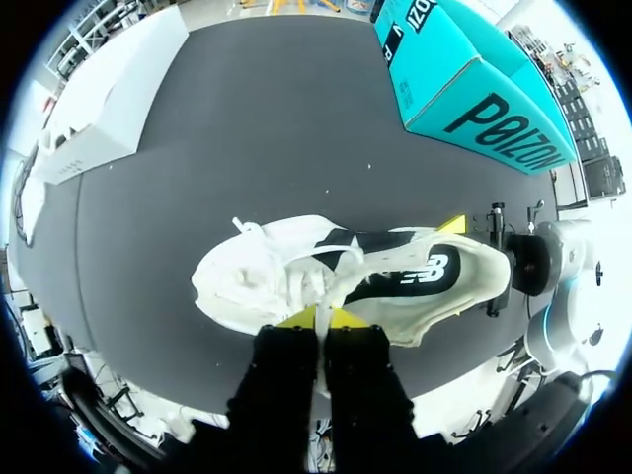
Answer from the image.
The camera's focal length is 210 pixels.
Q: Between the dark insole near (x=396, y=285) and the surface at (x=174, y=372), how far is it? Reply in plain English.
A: 321 mm or so.
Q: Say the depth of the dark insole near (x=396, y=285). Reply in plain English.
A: I'd say 193 mm.
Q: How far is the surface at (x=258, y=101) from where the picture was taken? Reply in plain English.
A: Its depth is about 221 mm.
